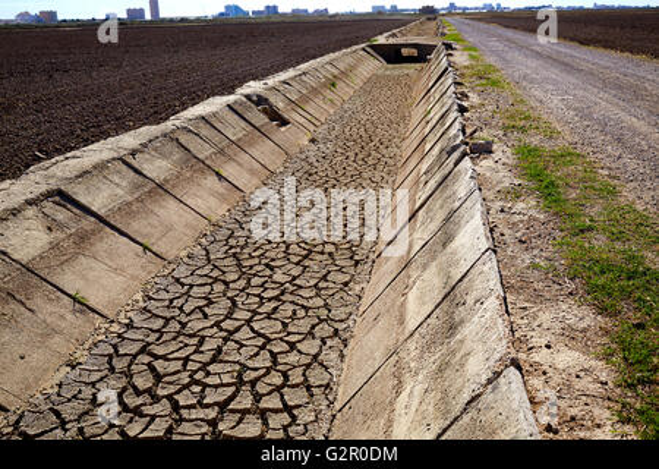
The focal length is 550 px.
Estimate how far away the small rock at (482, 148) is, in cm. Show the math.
Opposite edges: (468, 147), (493, 147)
Actual size ≈ 38.4 cm
Size in the image = 493 − 468 = 25 px
Distance from the camera = focal length × actual size ÷ size in the image = 550 × 38.4 ÷ 25 = 844.8 cm
